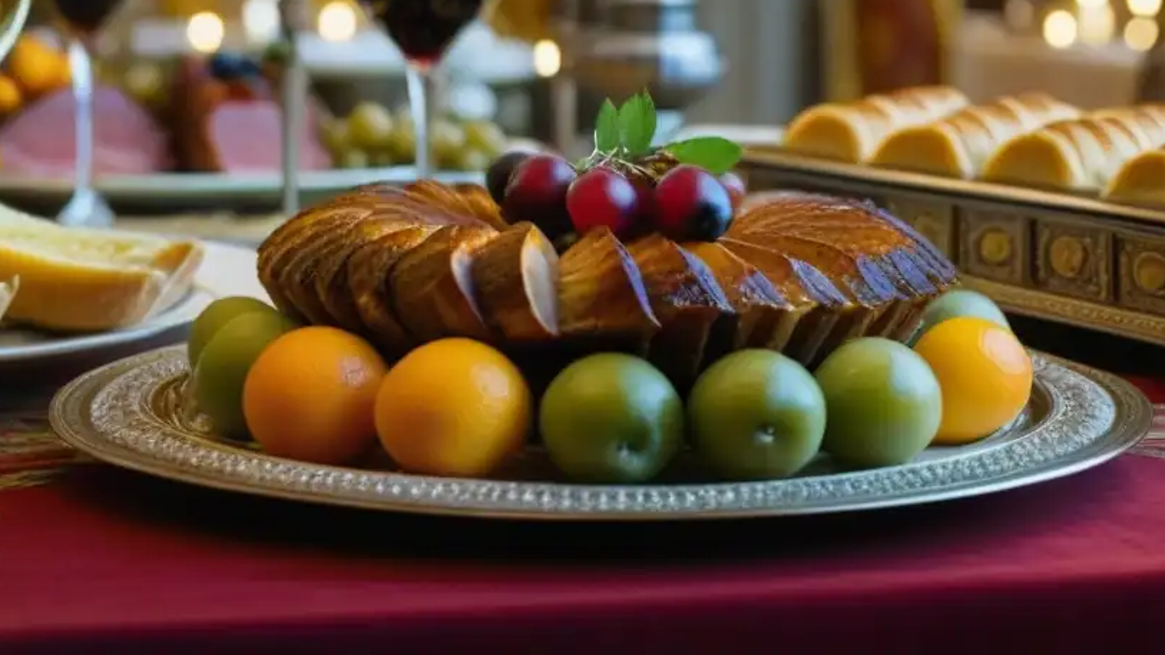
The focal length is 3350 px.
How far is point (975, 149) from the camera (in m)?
1.58
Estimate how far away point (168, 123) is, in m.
1.96
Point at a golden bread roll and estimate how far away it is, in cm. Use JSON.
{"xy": [1092, 146], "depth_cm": 152.6}
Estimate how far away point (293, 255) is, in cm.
127.1
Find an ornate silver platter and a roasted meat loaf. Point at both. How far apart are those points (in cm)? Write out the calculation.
Ornate silver platter: pixel (966, 470), depth: about 119.1 cm
Roasted meat loaf: pixel (599, 281), depth: about 121.0 cm
Gap across the image: about 14.7 cm
Depth gap = 121.0 - 119.1 = 1.9 cm
Straight-line distance = sqrt(gap across the image^2 + depth gap^2) = sqrt(14.7^2 + 1.9^2) = 14.8 cm
